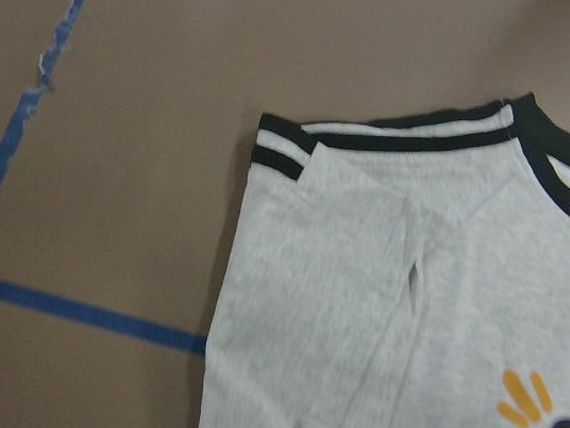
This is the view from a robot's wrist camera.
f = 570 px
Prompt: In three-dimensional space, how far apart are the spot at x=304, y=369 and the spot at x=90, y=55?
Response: 9 inches.

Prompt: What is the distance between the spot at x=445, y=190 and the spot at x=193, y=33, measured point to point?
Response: 8 inches.

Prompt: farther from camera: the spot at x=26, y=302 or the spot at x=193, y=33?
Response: The spot at x=193, y=33.

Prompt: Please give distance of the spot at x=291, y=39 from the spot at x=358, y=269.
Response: 7 inches.

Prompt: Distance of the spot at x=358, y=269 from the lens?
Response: 14 inches.

